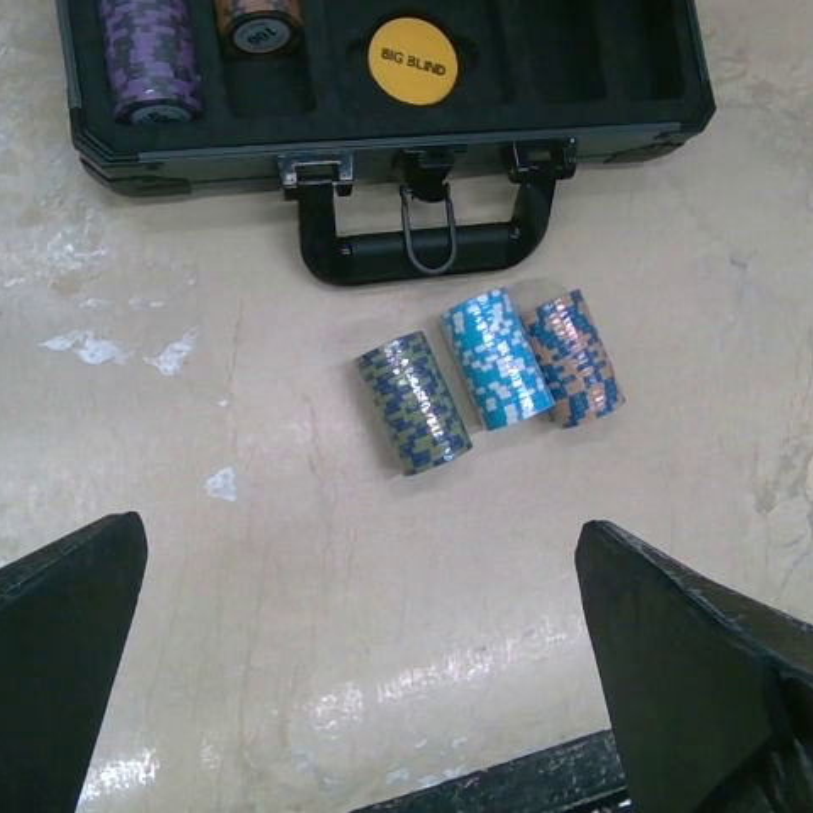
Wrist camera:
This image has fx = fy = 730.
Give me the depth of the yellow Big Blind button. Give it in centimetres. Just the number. 37.8
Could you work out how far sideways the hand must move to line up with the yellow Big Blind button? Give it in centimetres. 1.6 right
